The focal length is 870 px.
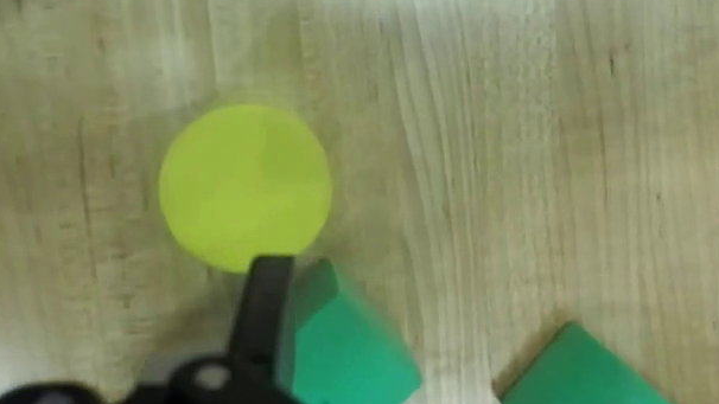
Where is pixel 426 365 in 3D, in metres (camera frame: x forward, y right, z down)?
(0.285, 0.022, 0.054)

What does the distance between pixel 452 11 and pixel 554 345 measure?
0.112m

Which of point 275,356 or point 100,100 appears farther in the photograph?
point 100,100

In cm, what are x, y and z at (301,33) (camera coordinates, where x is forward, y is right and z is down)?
(26.4, -1.7, -5.1)

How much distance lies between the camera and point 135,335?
0.900ft

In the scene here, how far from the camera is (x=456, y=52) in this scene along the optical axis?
0.268 metres

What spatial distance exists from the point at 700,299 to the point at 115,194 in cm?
19.3

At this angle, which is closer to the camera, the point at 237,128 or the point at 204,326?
the point at 237,128

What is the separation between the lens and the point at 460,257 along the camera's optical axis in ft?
0.917

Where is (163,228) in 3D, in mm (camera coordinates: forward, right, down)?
(269, -61, 8)

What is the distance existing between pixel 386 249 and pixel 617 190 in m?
0.077

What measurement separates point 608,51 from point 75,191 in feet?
0.559

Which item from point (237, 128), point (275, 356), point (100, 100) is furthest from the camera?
point (100, 100)

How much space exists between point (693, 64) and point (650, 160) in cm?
3.3

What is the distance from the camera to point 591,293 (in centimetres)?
28.5

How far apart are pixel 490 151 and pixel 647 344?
8.6cm

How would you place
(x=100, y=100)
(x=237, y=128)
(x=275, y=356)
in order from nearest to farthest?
1. (x=275, y=356)
2. (x=237, y=128)
3. (x=100, y=100)

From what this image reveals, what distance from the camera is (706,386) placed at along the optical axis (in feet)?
0.967

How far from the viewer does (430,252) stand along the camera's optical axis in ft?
0.913

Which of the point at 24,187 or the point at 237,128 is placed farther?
the point at 24,187

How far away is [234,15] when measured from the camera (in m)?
0.261

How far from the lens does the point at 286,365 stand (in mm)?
134

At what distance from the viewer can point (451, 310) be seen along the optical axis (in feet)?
0.926
